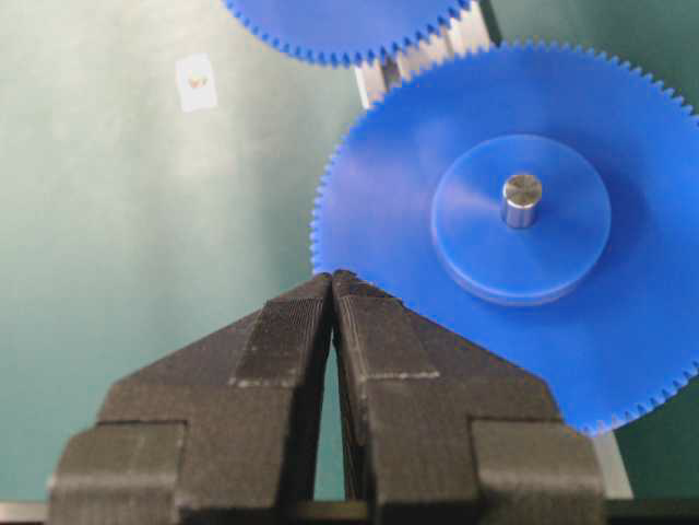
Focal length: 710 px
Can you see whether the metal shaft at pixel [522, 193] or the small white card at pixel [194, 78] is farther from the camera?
The small white card
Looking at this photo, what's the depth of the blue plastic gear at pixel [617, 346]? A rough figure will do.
About 9 inches
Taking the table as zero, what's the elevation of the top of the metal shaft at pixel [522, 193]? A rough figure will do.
About 3 inches
